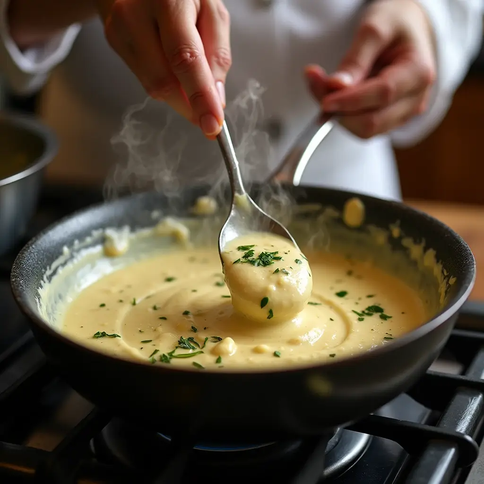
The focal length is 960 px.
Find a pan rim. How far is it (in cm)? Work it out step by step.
Location: (241, 371)
Edge pixels: (14, 297), (468, 297)
Size in pixels = 468 - 14 = 454 px
Actual size ≈ 26.9 cm
Depth = focal length · actual size / size in pixels = 960 · 26.9 / 454 = 56.9 cm
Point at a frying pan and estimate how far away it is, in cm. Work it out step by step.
Location: (245, 391)
Edge pixels: (38, 337), (448, 334)
Size in pixels = √((448 - 38)² + (337 - 334)²) = 410 px
Actual size ≈ 23.6 cm
Depth = focal length · actual size / size in pixels = 960 · 23.6 / 410 = 55.3 cm
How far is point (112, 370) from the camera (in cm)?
54.4
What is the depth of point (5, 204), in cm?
79.1
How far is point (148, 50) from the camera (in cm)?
67.4
